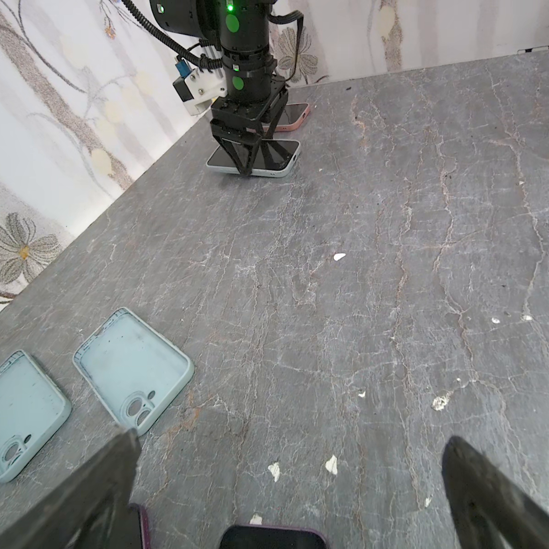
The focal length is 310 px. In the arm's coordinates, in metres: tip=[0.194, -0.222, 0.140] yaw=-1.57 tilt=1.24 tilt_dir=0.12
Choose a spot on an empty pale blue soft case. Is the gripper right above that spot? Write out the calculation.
Empty pale blue soft case: at (133, 366)
Where the gripper would land: (354, 512)
Error right in the picture: about -0.207 m
Error up in the picture: about 0.120 m
Picture right, in the arm's axes = (cos(yaw), sin(yaw)) = (cos(-1.57), sin(-1.57)) = (0.001, -1.000)
Picture up, in the arm's axes = (-sin(yaw), cos(yaw)) = (1.000, 0.001)
Move = error right * picture right + error up * picture up = -0.207 * (0.001, -1.000) + 0.120 * (1.000, 0.001) = (0.120, 0.207) m
Goal = tip + move = (0.194, -0.222) + (0.120, 0.207) = (0.314, -0.015) m
Length of the move = sqrt(0.120^2 + 0.207^2) = 0.239 m
Lined up (within 0.02 m)? 0.239 >= 0.02, so no
